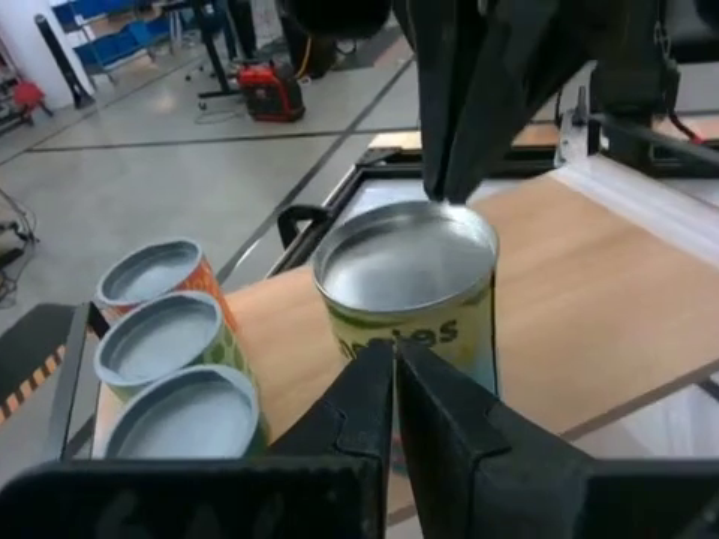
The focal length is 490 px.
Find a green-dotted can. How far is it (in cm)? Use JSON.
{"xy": [173, 336], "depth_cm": 24.4}
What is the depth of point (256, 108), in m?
3.691
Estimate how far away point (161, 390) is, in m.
0.205
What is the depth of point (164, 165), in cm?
349.8
